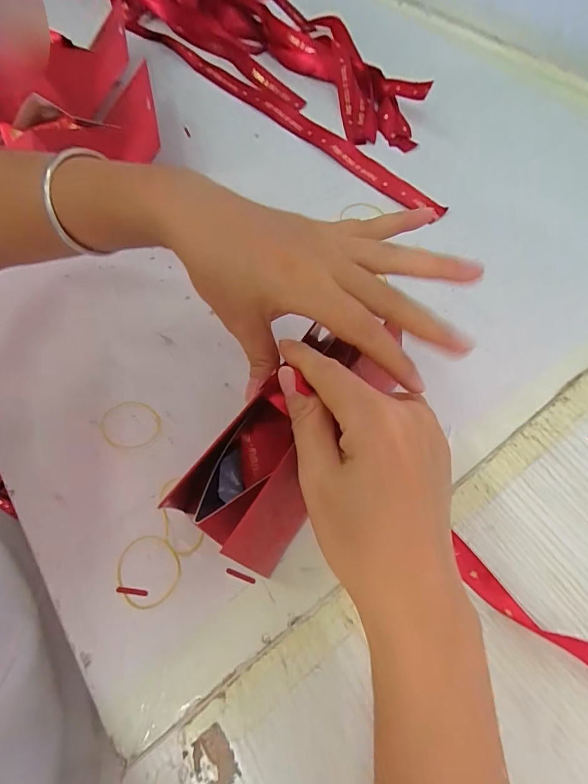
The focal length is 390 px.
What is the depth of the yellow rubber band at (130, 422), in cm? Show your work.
Endpoints: (99, 424), (162, 424)
Actual size ≈ 4.6 cm
Apparent size = 162 - 99 = 63 px
Depth = focal length · actual size / apparent size = 390 · 4.6 / 63 = 28.5 cm
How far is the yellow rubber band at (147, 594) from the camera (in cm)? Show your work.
Endpoints: (148, 535), (148, 610)
Actual size ≈ 4.6 cm
Apparent size = 610 - 535 = 75 px
Depth = focal length · actual size / apparent size = 390 · 4.6 / 75 = 23.9 cm
